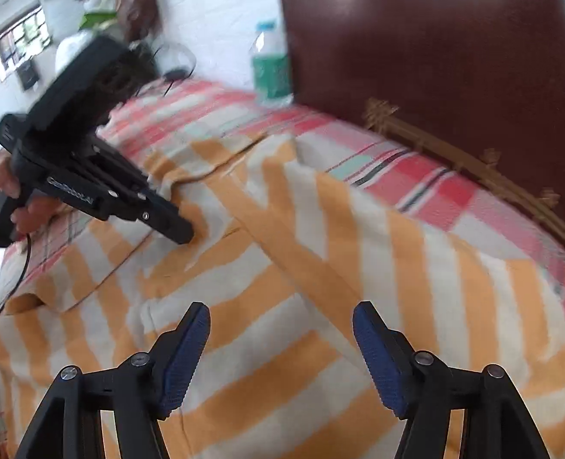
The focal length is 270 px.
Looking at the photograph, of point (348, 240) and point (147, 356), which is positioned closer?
point (147, 356)

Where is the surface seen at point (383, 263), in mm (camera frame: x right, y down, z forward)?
(68, 23, 170)

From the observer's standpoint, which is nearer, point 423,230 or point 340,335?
point 340,335

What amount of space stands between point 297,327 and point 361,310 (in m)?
0.055

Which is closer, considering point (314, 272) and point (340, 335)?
point (340, 335)

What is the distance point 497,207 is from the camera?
0.621 ft

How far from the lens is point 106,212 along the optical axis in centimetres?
13.9

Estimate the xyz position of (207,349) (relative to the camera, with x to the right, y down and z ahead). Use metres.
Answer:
(-0.046, 0.075, 0.149)

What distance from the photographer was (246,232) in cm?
20.8

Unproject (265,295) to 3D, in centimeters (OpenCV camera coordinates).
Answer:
(-1.1, 4.2, 16.6)

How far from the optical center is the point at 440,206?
7.90 inches

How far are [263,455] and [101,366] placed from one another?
0.130 metres

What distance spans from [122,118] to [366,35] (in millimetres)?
619

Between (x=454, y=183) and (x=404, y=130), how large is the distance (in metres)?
0.095

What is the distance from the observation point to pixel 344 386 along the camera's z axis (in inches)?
4.77

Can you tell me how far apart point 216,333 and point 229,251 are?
0.065 m

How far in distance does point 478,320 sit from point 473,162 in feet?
0.572

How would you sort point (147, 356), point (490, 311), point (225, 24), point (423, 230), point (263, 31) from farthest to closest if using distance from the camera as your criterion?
point (225, 24) → point (263, 31) → point (423, 230) → point (490, 311) → point (147, 356)

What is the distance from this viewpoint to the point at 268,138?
28.0cm

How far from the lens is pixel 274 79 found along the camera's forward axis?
38.2cm

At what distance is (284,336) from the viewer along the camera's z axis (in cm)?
14.5

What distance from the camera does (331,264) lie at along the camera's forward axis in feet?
0.577

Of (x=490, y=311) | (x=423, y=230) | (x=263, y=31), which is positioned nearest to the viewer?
(x=490, y=311)
